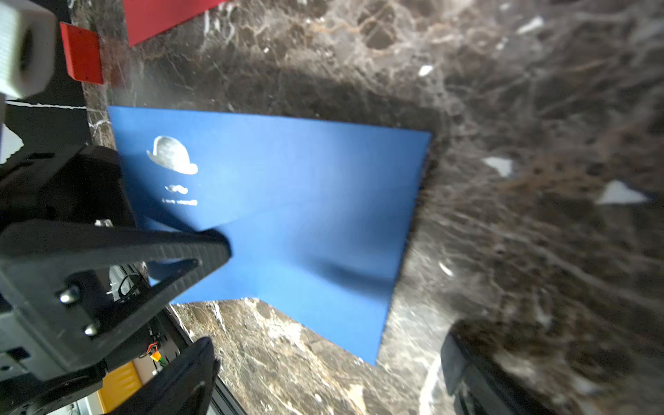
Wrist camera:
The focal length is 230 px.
Need to align with the red envelope seen at x=150, y=16: what's my horizontal and vertical correction? -> left: 158 mm; up: 141 mm
Suppose you drive the end effector forward by 100 mm. Would you still come up short of the red envelope seen at x=150, y=16? -> yep
